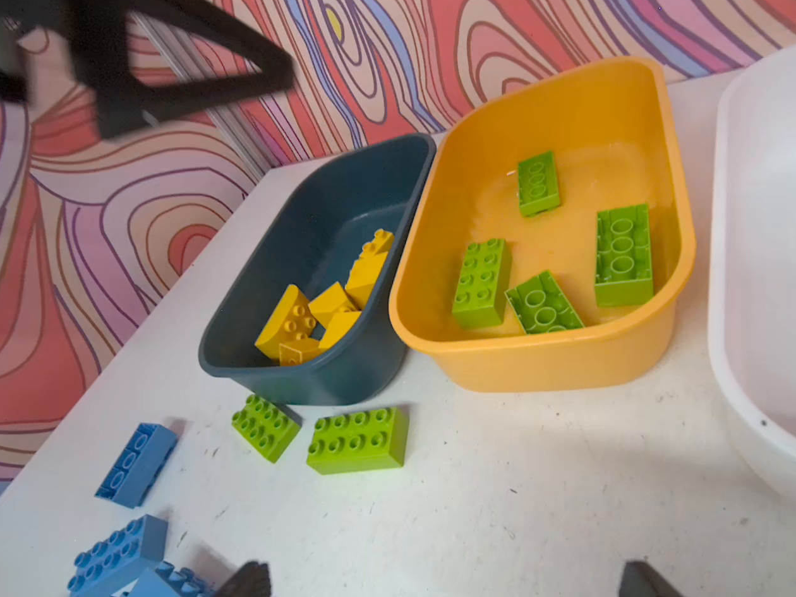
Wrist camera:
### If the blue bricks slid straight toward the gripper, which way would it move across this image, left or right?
right

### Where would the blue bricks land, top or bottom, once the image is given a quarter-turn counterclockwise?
bottom

